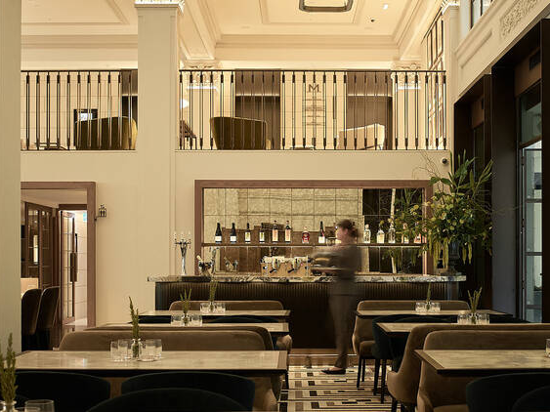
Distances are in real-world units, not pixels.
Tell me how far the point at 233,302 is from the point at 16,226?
2.87 meters

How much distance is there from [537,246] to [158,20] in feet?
19.3

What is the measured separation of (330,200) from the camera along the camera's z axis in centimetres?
1126

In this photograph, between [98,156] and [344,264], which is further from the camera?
[98,156]

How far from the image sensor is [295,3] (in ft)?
41.0

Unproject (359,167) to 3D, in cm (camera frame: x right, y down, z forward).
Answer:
(115, -53, 1072)

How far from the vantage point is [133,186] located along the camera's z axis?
10.7 meters

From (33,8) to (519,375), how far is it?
36.9 ft

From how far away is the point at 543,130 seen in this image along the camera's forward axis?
6.33 metres

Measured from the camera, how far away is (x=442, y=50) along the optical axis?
1152 centimetres

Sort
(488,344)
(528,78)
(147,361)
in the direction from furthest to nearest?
(528,78), (488,344), (147,361)

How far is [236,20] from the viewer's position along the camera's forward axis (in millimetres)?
13377

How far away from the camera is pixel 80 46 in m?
14.0

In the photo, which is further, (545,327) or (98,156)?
(98,156)

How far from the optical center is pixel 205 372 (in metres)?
3.01

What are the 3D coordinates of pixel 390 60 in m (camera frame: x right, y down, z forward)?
(2.11, -2.68, 14.38)

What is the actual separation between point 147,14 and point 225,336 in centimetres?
722

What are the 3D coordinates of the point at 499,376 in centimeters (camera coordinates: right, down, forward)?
(85, 64, 296)

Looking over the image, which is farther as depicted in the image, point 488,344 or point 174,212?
point 174,212

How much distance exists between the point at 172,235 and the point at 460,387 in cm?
678

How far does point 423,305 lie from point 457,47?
493cm

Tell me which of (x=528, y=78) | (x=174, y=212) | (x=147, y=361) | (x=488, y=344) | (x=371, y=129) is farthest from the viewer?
(x=371, y=129)

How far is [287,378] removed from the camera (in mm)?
7011
